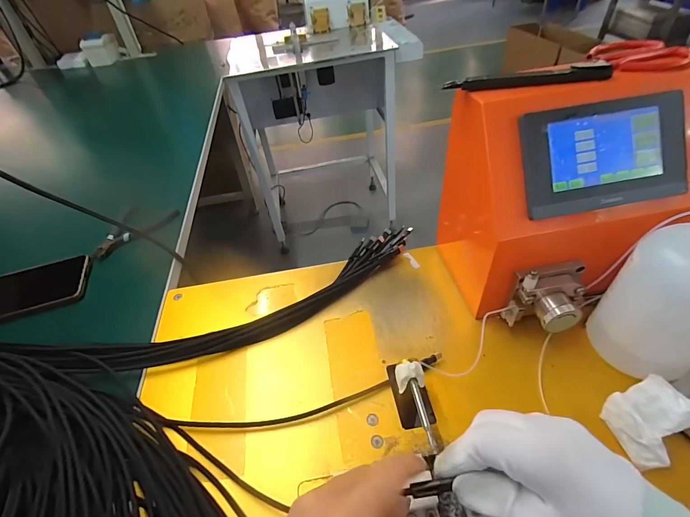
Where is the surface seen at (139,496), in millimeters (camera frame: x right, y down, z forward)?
(-155, 179, 266)

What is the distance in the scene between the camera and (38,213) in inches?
36.06

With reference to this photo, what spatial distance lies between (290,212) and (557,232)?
154.6 centimetres

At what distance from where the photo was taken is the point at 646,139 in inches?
11.36

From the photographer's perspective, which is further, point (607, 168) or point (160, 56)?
point (160, 56)

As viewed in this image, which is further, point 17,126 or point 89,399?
point 17,126

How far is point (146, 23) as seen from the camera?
123.4 centimetres

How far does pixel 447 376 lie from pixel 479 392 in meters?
0.030

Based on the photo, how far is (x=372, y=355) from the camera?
0.349 m

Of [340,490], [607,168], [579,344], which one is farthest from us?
[579,344]

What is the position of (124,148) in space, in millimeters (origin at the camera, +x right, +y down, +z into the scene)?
(-883, -441, 1412)

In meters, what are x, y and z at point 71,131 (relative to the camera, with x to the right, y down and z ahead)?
(-1.069, -0.497, 1.376)

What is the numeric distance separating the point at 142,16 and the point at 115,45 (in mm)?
140

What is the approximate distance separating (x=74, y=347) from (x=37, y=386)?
58 millimetres

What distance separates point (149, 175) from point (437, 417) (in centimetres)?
158.9

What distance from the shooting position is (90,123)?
1321 mm

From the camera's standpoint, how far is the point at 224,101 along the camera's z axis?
1424 millimetres

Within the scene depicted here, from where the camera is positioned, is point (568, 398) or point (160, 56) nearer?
point (568, 398)

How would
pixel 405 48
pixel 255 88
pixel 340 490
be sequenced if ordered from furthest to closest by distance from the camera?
pixel 255 88, pixel 405 48, pixel 340 490

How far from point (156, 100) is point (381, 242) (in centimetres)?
132.8

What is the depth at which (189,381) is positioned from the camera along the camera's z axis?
1.125ft

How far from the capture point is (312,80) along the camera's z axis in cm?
127.4

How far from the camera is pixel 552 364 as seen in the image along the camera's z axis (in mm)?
327
